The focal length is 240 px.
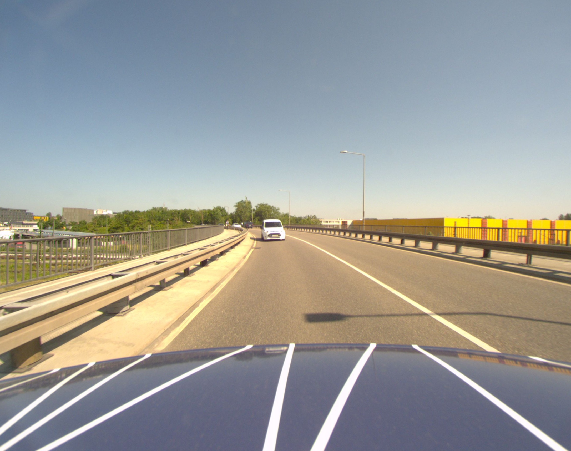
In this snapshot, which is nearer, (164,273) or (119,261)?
(164,273)

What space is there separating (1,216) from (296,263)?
282 ft

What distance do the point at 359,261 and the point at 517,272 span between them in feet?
15.5

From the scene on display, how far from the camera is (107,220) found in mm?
58151

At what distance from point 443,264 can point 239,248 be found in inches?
396

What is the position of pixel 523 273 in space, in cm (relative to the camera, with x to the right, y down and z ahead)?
(679, 136, 662)

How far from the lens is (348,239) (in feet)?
64.3

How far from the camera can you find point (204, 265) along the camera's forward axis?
25.2 feet

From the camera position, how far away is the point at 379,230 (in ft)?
70.3

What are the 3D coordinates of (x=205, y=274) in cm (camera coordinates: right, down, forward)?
(-240, 148, 728)

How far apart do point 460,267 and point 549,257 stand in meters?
2.32

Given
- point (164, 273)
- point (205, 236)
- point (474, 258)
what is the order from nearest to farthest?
point (164, 273) < point (474, 258) < point (205, 236)

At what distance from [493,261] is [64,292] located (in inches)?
508

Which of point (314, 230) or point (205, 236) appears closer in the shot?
point (205, 236)

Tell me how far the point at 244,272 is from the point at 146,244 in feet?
14.2

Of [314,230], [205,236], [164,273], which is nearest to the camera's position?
[164,273]

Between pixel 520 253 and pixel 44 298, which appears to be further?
pixel 520 253

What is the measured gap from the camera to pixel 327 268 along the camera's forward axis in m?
8.44

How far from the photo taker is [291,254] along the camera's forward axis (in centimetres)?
1219

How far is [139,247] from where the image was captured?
8912 mm

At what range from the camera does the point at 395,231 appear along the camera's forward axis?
18.9m

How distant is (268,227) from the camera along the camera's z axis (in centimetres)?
2145

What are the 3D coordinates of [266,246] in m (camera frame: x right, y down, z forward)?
(-1.25, 1.42, 16.18)
